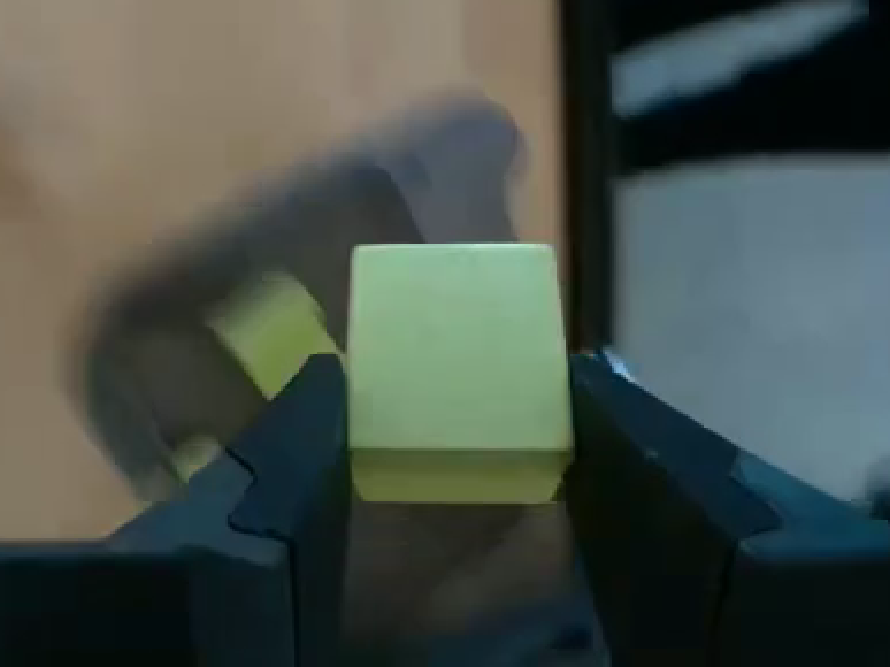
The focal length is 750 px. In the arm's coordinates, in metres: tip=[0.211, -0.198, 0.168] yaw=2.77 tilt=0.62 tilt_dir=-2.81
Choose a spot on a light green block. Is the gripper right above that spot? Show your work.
Light green block: at (458, 373)
Spot straight below the gripper: (448, 390)
Error right in the picture ≈ -0.006 m
Error up in the picture ≈ 0.004 m
Picture right, in the arm's axes = (cos(yaw), sin(yaw)) = (cos(2.77), sin(2.77)) = (-0.932, 0.363)
Picture up, in the arm's axes = (-sin(yaw), cos(yaw)) = (-0.363, -0.932)
Move = error right × picture right + error up × picture up = -0.006 × (-0.932, 0.363) + 0.004 × (-0.363, -0.932) = (0.004, -0.006) m
New position = tip + move = (0.211, -0.198) + (0.004, -0.006) = (0.215, -0.204) m
Length of the move = √(0.004² + (-0.006)²) = 0.007 m
Lined up (within 0.02 m)? 0.007 < 0.02, so yes
